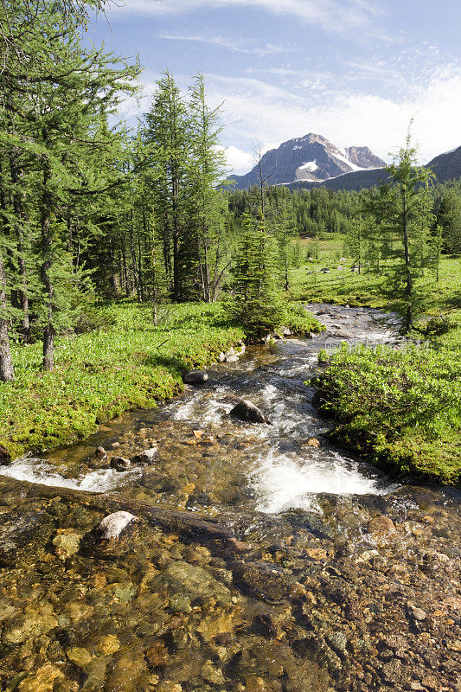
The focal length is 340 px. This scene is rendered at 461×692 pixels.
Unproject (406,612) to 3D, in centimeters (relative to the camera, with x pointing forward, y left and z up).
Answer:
(475, -246, -372)

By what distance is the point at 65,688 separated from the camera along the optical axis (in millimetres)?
3684

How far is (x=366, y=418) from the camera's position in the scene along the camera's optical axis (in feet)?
32.2

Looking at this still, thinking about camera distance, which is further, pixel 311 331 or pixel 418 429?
pixel 311 331

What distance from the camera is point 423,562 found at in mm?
5625

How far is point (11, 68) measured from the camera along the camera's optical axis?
7348 millimetres

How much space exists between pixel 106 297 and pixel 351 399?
28637 millimetres

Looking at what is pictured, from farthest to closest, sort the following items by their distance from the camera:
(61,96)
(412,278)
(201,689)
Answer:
(412,278) → (61,96) → (201,689)

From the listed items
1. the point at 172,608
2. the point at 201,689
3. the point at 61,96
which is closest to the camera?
the point at 201,689

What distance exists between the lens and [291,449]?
9688 mm

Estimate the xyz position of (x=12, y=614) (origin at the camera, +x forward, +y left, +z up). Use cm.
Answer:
(451, 288, -355)

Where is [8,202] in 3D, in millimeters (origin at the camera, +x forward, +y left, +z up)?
(12133, 7915, 5097)

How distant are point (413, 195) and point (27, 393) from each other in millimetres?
18434

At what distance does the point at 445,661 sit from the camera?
162 inches

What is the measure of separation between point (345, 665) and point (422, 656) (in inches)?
38.2

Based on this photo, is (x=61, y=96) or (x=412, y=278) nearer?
(x=61, y=96)

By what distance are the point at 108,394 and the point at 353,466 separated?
8227 millimetres

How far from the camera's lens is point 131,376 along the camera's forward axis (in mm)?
13414

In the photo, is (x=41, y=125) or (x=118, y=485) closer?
(x=118, y=485)

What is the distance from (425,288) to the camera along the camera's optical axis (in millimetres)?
17141

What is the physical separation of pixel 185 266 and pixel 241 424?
2393 cm

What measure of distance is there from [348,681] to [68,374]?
11282 millimetres

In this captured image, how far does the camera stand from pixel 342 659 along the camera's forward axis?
13.6ft
